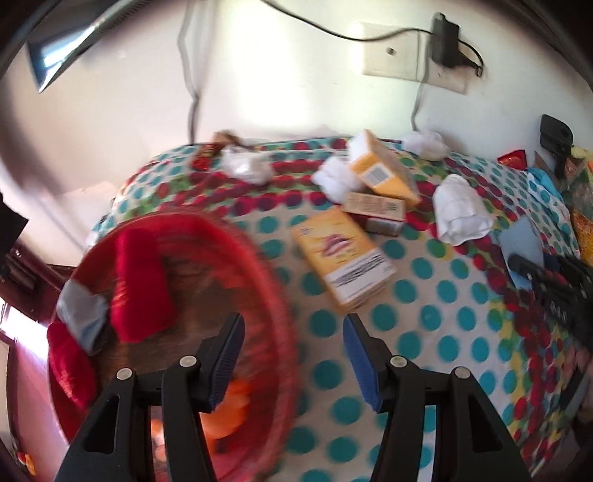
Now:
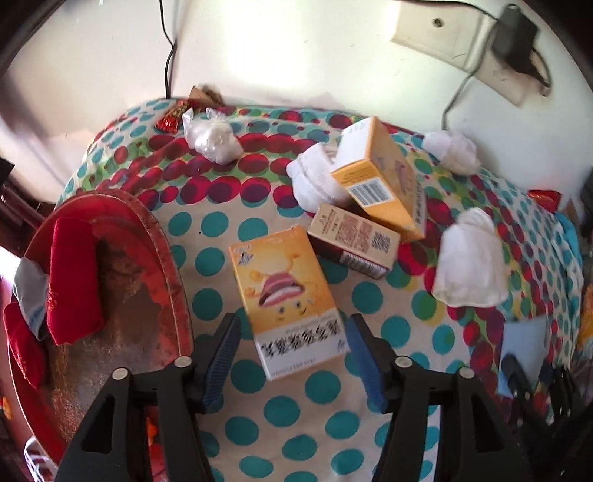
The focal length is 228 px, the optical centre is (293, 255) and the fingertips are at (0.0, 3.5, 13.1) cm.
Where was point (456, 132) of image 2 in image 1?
[424, 130]
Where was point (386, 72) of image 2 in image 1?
[363, 98]
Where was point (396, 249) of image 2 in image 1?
[404, 211]
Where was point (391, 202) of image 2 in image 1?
[392, 179]
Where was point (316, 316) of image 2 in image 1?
[365, 254]
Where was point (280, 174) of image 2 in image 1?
[307, 185]
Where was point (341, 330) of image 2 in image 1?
[386, 260]
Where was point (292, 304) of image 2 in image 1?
[347, 250]
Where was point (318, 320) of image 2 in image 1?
[367, 256]
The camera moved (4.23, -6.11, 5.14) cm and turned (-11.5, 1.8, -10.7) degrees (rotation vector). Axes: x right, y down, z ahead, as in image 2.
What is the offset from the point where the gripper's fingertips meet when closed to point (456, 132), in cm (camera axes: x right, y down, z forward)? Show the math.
In image 1: (424, 130)
Lens distortion: too large to triangulate
Depth: about 18.4 cm
Right of the camera: about 19.0 cm
Down from the camera: about -14.3 cm
Offset = (right, down, depth) - fingertips = (19.0, -14.3, 18.4) - (0.0, 3.5, 13.1) = (19.0, -17.8, 5.3) cm
Would the fingertips close on that exact spot? no
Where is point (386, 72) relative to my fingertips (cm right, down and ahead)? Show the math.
In image 1: (363, 98)
Lens distortion: too large to triangulate
Depth: about 17.2 cm
Right of the camera: about 10.2 cm
Down from the camera: about -20.0 cm
Offset = (right, down, depth) - fingertips = (10.2, -20.0, 17.2) - (0.0, 3.5, 13.1) = (10.2, -23.5, 4.1) cm
Would the fingertips close on that exact spot? no
